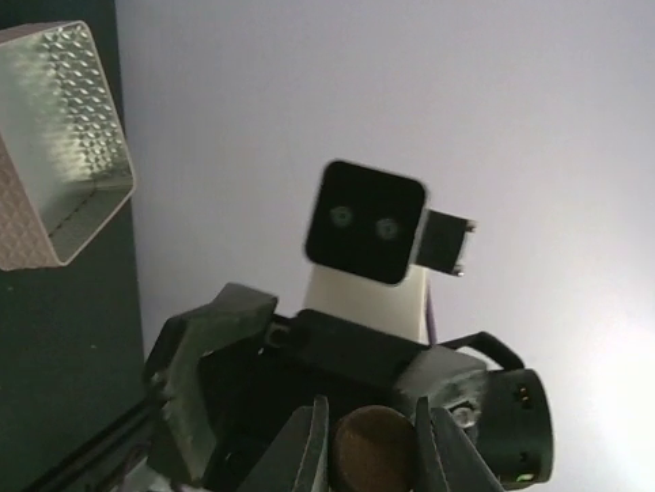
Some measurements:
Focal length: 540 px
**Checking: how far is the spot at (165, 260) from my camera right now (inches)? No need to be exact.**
29 in

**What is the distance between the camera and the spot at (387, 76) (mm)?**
700 mm

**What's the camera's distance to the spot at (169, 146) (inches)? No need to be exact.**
29 in

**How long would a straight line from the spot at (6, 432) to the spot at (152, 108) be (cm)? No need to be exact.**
43 cm

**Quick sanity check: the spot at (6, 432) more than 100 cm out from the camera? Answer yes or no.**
No

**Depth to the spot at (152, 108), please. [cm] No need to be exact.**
72 cm

